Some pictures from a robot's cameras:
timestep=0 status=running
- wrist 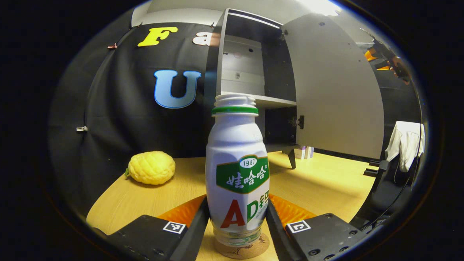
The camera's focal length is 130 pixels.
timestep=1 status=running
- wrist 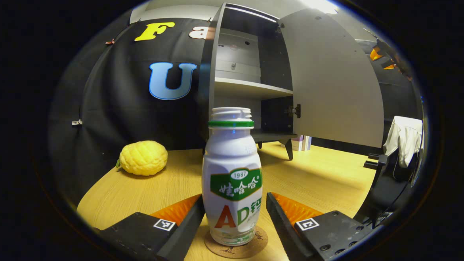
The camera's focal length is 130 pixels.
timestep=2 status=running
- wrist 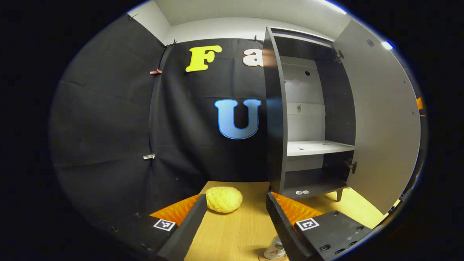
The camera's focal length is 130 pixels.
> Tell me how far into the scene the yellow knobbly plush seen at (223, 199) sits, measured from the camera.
About 45.2 cm.
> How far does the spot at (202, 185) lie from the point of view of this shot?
About 84.8 cm.
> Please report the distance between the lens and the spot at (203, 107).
About 84.3 cm.
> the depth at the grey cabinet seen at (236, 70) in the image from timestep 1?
About 63.6 cm.
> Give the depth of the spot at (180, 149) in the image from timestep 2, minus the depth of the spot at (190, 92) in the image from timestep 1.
11.0 cm.
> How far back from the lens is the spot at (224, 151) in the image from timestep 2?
About 83.7 cm.
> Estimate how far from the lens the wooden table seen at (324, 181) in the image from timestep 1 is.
About 28.8 cm.
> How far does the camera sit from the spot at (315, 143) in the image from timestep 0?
About 38.6 cm.
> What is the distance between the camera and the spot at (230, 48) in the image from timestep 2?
About 86.4 cm.
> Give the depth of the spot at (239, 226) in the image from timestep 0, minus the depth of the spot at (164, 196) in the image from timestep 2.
-72.0 cm.
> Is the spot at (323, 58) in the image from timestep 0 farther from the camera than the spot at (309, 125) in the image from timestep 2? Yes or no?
No.
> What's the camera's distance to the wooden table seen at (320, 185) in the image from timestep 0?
About 32.7 cm.
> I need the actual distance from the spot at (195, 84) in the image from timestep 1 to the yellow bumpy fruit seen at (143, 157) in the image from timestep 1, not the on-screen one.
About 61.2 cm.
